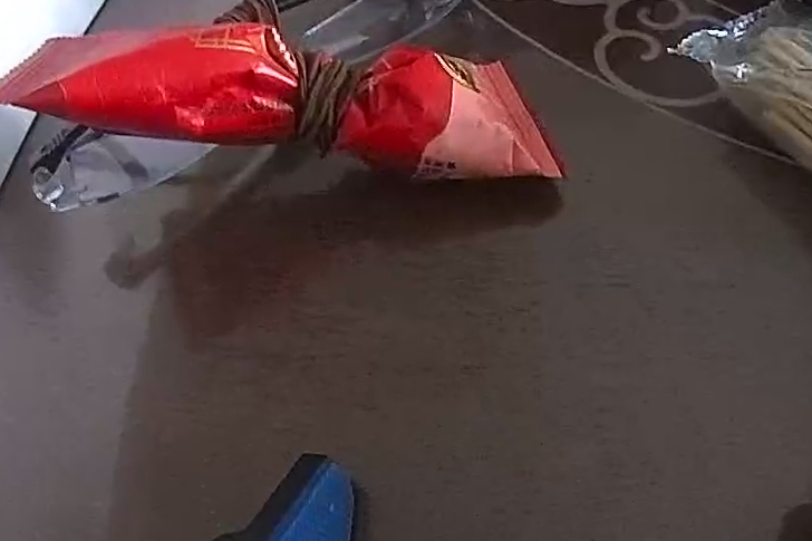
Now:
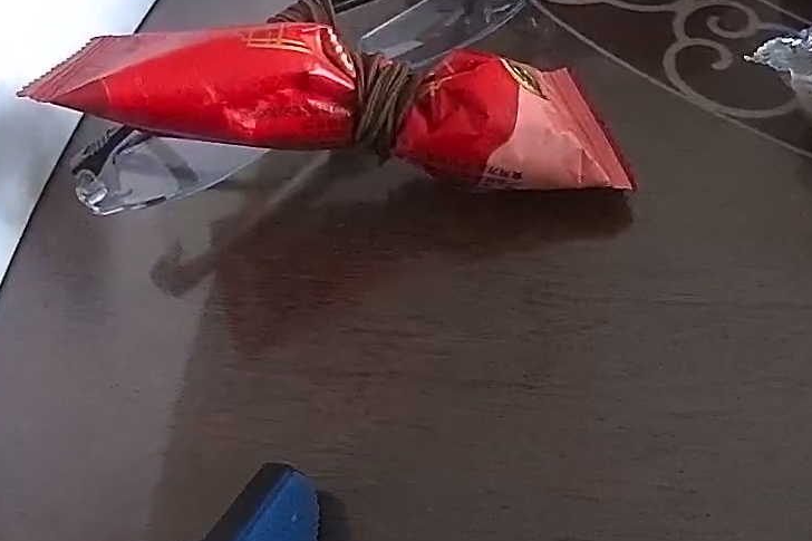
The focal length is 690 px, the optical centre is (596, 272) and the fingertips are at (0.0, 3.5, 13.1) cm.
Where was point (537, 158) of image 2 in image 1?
[469, 149]
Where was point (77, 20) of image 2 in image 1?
[32, 20]
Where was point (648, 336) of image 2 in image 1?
[580, 317]
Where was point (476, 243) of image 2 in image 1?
[414, 231]
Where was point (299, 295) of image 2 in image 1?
[247, 284]
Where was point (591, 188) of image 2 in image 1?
[522, 176]
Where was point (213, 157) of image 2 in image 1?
[163, 154]
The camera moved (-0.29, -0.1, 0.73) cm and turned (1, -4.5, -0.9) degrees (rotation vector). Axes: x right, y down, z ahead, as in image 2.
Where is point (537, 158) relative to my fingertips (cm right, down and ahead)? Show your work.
Same point in image 1: (469, 149)
Lens distortion: small
With the camera's turn undone = (469, 149) rotated by (-1, 4.5, 0.9) degrees = (526, 161)
Shift in x = 526 - 537 = -11 px
Pixels from centre = 526 - 596 = -70 px
Depth = (focal length * move right - pixels from centre * move ahead) / shift = (690 * (-0.29) - (-70) * 0.73) / (-11) = (-200.1 - (-51.1)) / (-11) = -149 / (-11) = 13.5 cm
Right of the camera = (x - centre x) * depth / focal length = (537 - 596) * 13.5 / 690 = -1.2 cm
Down from the camera = (y - centre y) * depth / focal length = (158 - 272) * 13.5 / 690 = -2.2 cm
Offset = (right, down, depth) - fingertips = (-1.2, -2.2, 13.5) - (0.0, 3.5, 13.1) = (-1.2, -5.7, 0.4) cm
Would closing now pinch that exact spot? no
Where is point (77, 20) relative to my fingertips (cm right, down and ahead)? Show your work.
Same point in image 1: (32, 20)
Lens distortion: too large to triangulate
Depth: about 15.2 cm
Right of the camera: about -15.5 cm
Down from the camera: about -7.5 cm
Offset = (right, down, depth) - fingertips = (-15.5, -7.5, 15.2) - (0.0, 3.5, 13.1) = (-15.5, -11.0, 2.1) cm
Would closing now pinch that exact spot? no
